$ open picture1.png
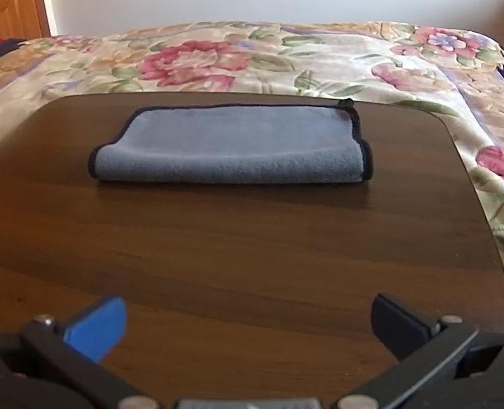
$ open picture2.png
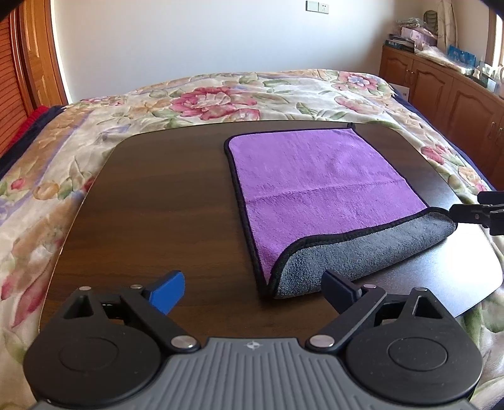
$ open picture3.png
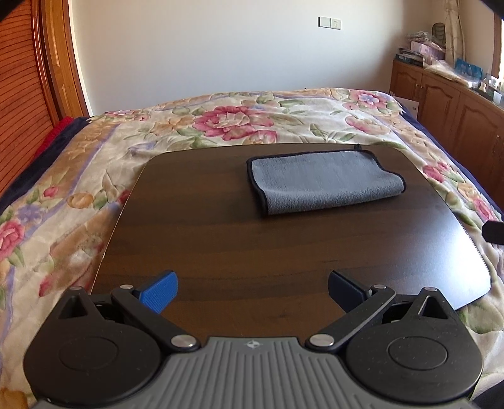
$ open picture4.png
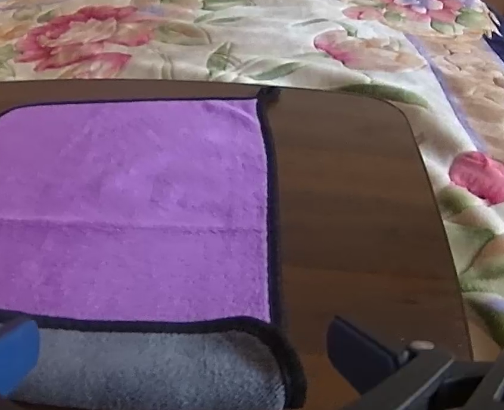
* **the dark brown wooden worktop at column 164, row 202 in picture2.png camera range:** 29.7 centimeters
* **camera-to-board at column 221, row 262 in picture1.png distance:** 29.0 centimeters
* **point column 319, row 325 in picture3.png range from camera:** 23.9 centimeters
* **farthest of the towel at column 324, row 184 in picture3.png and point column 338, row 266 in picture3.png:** The towel at column 324, row 184 in picture3.png
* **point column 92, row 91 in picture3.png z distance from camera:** 130.8 centimeters
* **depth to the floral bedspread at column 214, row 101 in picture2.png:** 61.6 centimeters
